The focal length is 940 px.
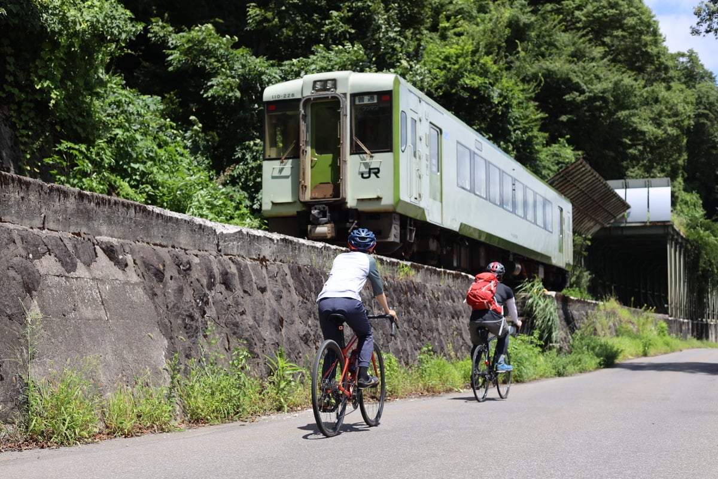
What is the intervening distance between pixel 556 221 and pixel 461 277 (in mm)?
12737

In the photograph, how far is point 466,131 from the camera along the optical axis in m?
19.0

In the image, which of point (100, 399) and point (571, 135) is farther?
point (571, 135)

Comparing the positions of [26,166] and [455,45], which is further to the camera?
[455,45]

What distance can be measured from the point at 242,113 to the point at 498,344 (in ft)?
43.3

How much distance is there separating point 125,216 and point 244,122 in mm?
15903

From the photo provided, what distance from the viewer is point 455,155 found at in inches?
712

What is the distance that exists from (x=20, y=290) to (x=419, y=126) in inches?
423

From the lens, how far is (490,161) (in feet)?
68.0

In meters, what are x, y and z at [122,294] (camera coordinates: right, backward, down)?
(-1.87, -7.43, 0.44)

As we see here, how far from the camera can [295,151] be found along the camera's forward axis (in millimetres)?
15961

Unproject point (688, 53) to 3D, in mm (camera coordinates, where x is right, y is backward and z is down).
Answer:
(21552, -61406, -12134)

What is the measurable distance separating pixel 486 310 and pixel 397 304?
2271mm

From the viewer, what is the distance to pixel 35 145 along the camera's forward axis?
48.3 feet

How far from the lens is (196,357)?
8.15m

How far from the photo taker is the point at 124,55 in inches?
1085

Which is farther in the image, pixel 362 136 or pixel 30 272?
pixel 362 136

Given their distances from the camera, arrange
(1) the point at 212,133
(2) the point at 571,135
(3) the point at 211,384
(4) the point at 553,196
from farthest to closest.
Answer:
(2) the point at 571,135 > (4) the point at 553,196 > (1) the point at 212,133 > (3) the point at 211,384

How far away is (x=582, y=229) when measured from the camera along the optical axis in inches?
1474

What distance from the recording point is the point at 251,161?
2222 cm

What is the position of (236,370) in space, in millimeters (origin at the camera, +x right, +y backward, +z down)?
(-1103, -8477, 1184)

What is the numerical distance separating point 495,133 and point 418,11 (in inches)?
181

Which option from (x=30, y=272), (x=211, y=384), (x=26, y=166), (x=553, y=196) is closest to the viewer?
(x=30, y=272)
